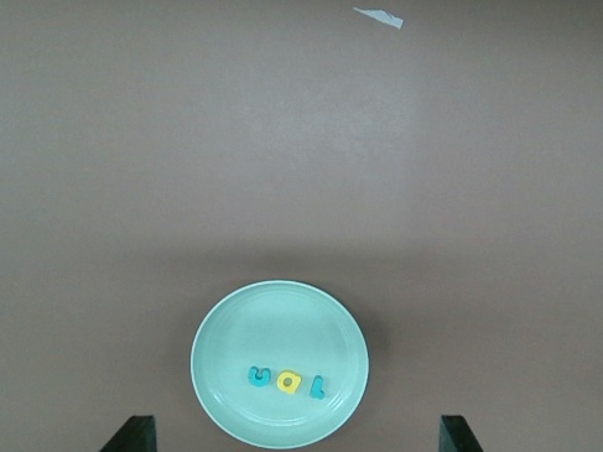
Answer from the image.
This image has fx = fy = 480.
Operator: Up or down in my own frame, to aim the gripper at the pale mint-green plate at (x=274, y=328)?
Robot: Down.
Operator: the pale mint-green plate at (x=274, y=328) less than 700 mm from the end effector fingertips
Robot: Yes.
